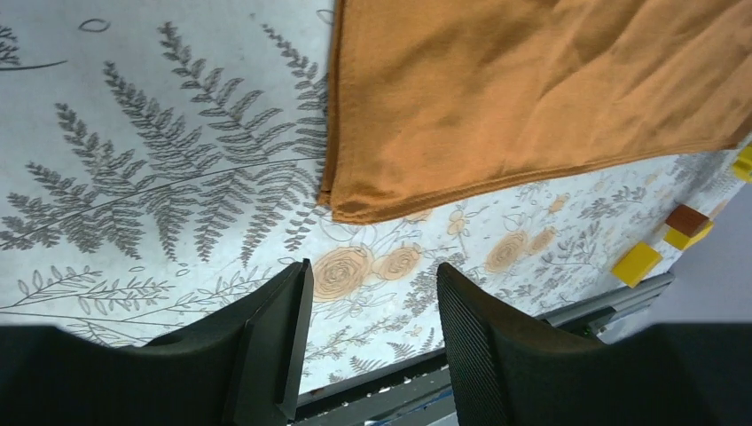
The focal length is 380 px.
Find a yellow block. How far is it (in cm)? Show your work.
Location: (638, 262)
Edge pixels: (620, 280), (652, 248)
Apparent size = sqrt((652 - 620)^2 + (280 - 248)^2) = 45 px
Actual size ≈ 5.1 cm
Depth = focal length * actual size / apparent size = 380 * 5.1 / 45 = 43.1 cm
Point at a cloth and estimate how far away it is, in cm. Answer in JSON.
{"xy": [497, 93], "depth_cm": 18.8}
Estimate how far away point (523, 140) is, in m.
0.221
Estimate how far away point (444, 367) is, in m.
0.372
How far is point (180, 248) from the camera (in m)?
0.152
